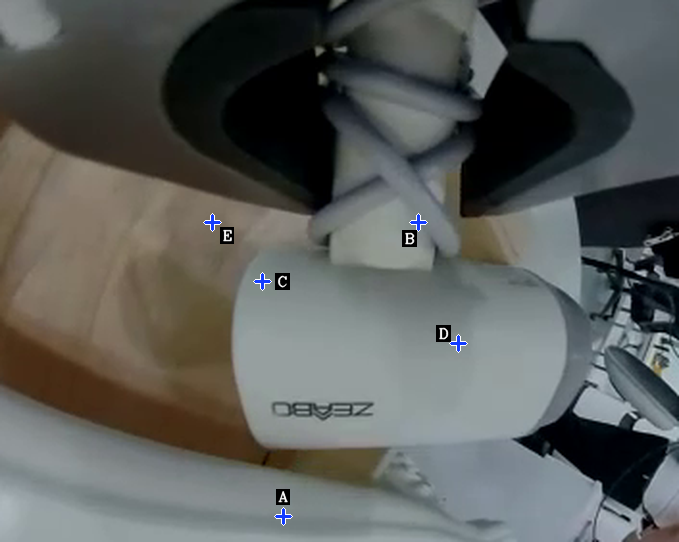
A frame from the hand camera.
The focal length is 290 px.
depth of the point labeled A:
62 millimeters
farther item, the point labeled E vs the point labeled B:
The point labeled E
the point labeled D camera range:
59 millimeters
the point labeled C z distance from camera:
68 millimeters
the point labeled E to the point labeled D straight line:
160 millimeters
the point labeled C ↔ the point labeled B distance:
38 millimeters
